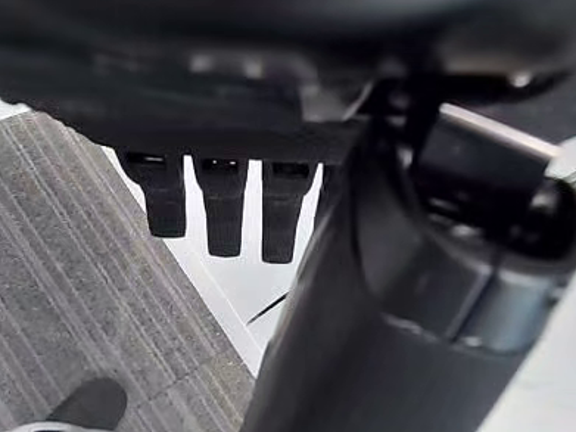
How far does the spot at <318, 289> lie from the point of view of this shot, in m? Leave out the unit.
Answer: 0.055
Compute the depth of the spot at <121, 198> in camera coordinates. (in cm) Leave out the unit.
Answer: 68.6
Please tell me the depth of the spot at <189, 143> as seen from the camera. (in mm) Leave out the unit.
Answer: 80
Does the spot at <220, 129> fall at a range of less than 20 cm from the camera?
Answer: yes
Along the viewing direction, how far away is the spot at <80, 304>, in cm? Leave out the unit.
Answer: 60.7
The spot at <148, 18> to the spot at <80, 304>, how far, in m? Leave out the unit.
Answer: 0.634
